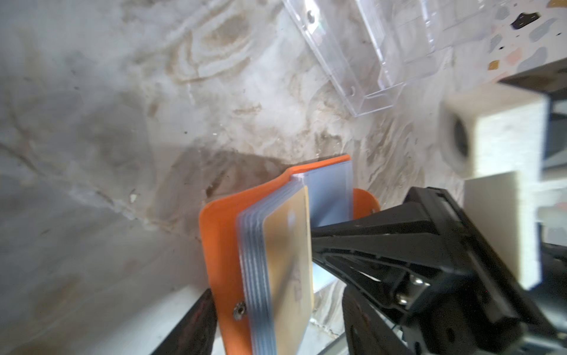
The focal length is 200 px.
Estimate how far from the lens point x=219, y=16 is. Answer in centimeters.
9.9 centimeters
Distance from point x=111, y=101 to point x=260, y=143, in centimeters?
7.1 centimeters
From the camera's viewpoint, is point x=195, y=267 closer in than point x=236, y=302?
nope
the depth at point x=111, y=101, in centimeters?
7.8 centimeters
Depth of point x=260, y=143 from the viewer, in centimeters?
12.3 centimeters
